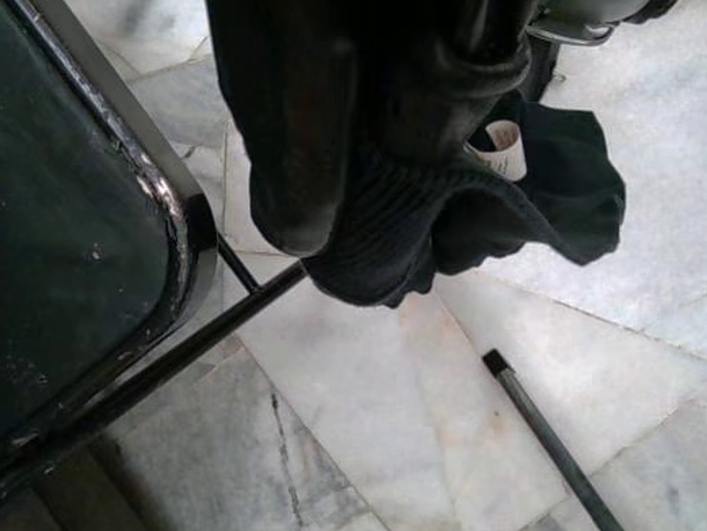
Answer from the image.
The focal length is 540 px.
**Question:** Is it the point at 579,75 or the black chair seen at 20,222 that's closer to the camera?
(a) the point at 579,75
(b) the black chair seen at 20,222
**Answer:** b

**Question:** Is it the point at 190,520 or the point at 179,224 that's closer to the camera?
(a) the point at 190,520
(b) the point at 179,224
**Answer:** b

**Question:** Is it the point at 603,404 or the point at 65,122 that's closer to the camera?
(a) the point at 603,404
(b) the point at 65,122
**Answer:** b

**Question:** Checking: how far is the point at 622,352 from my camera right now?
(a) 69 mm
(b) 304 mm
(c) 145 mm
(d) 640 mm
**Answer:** d

